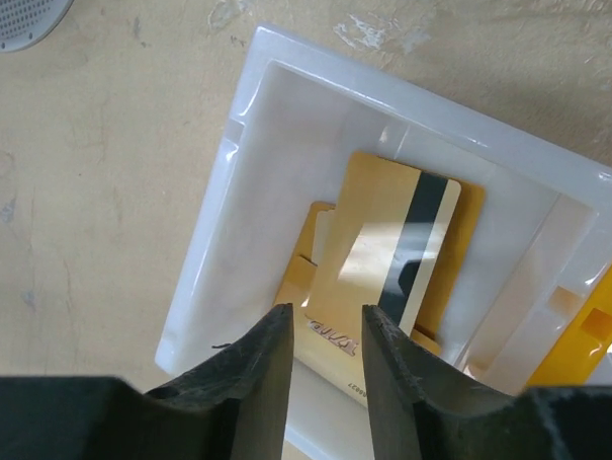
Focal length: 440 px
Prompt: Give the depth of pixel column 408, row 158 relative to the camera. [mm]
Response: Somewhere near 199 mm.

Prompt: Give the depth of pixel column 273, row 194 relative to the camera. [mm]
Response: Somewhere near 182 mm.

Prompt: Give the depth of pixel column 503, row 95 relative to the camera. [mm]
Response: Somewhere near 178 mm.

Prompt: Give the depth of pixel column 76, row 11 relative to the camera. [mm]
Response: Somewhere near 278 mm.

Prompt: Give the depth of pixel column 291, row 294 relative to the camera. [mm]
Response: Somewhere near 236 mm.

